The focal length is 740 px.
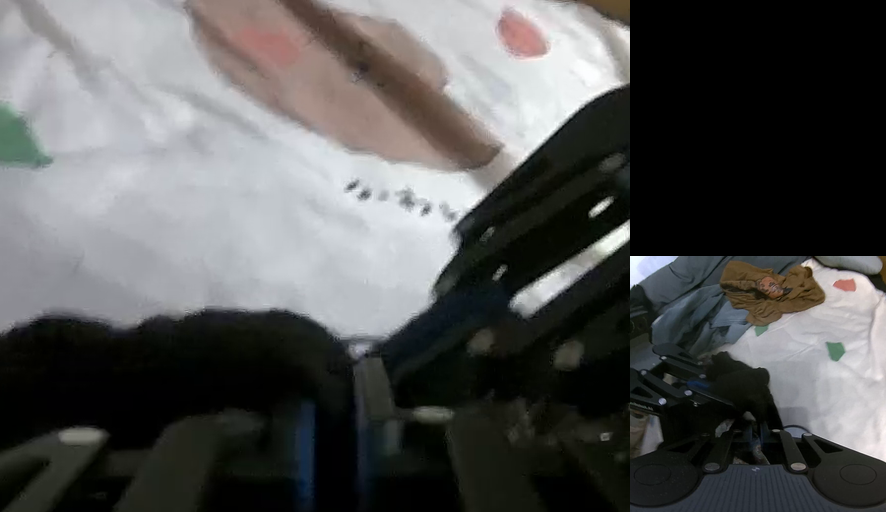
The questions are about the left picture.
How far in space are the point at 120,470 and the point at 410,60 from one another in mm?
417

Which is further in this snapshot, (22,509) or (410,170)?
(410,170)

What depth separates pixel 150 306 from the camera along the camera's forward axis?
269 mm

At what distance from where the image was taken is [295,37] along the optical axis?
426mm

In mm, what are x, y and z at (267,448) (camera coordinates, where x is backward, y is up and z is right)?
(-99, -26, -7)

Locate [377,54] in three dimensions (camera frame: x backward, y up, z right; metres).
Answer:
(-0.427, 0.120, 0.037)

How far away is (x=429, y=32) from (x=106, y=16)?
0.789 ft

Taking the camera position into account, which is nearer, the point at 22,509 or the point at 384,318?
the point at 22,509

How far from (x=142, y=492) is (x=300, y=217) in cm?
25.4

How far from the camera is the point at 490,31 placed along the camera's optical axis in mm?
550

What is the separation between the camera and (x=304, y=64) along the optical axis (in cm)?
41.1

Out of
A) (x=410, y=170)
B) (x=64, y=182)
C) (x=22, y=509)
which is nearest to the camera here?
(x=22, y=509)

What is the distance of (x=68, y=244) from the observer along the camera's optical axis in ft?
0.887

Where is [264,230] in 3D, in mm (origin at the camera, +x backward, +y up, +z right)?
(-317, 11, -22)

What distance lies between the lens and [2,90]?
12.06 inches

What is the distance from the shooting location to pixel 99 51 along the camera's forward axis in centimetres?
34.8

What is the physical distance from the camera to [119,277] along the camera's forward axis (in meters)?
0.271

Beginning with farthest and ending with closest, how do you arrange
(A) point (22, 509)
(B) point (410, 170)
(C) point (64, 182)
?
1. (B) point (410, 170)
2. (C) point (64, 182)
3. (A) point (22, 509)

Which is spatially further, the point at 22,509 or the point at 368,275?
the point at 368,275

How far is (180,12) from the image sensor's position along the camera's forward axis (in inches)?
15.67

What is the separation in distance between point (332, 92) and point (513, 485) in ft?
1.127

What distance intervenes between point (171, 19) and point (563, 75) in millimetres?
322

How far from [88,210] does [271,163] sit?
0.097m
